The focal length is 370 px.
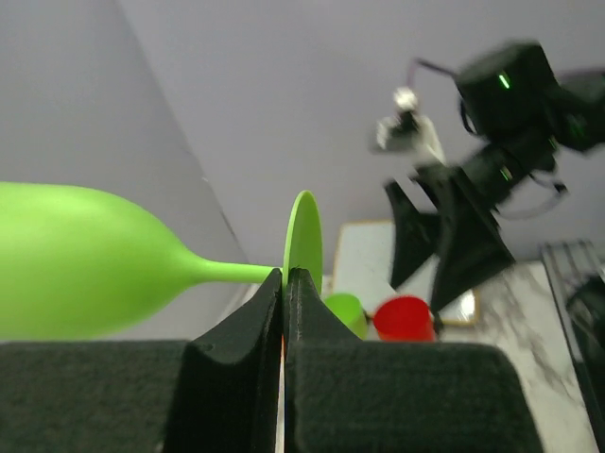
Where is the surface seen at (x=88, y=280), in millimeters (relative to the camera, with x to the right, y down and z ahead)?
(-92, 21, 155)

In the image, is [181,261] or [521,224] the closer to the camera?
[181,261]

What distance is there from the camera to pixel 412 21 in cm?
63.4

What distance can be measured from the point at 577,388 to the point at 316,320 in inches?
24.28

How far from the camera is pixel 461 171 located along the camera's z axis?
29.8 cm

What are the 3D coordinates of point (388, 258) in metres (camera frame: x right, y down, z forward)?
(0.173, 0.056, 0.782)

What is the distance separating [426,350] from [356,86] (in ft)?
2.48

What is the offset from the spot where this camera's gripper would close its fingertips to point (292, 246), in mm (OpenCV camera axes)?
(2, -12, -1)

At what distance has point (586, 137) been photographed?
329mm

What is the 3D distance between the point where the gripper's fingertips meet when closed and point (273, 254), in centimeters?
90.7

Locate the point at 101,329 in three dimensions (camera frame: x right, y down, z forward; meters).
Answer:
(-0.094, 0.045, 0.169)

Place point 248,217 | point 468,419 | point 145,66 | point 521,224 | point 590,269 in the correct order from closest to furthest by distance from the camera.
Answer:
point 468,419
point 590,269
point 521,224
point 145,66
point 248,217

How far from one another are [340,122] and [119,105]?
46.0 centimetres

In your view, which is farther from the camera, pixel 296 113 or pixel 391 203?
pixel 296 113

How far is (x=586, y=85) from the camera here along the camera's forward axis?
13.02 inches

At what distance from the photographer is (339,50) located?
695 mm

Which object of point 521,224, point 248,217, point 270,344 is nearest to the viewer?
point 270,344

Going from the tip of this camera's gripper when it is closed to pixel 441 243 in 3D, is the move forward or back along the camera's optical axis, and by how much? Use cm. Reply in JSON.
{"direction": "forward", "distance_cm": 16.4}

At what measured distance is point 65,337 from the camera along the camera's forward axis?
166 millimetres

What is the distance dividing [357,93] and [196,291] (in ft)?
1.91

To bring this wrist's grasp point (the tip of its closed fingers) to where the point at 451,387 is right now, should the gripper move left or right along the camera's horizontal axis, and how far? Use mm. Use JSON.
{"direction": "right", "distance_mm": 19}

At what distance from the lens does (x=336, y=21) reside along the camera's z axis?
2.189 ft

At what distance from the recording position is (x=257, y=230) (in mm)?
1021

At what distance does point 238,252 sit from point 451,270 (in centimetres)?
82.2

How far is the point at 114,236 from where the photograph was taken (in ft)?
0.53

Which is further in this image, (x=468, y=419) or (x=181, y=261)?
(x=181, y=261)

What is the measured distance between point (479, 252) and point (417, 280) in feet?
1.43
